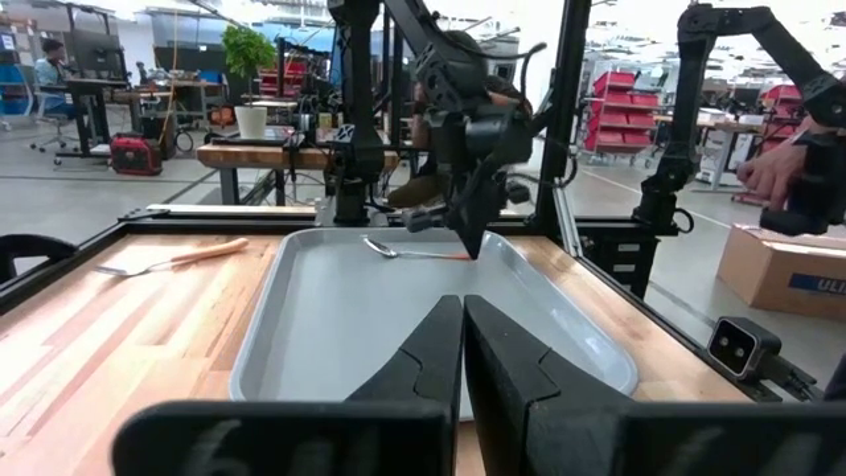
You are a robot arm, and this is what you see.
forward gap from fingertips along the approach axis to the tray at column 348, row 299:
37.7cm
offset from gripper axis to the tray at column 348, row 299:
10.8cm to the left, then 19.3cm down
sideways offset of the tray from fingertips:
10.8cm to the left
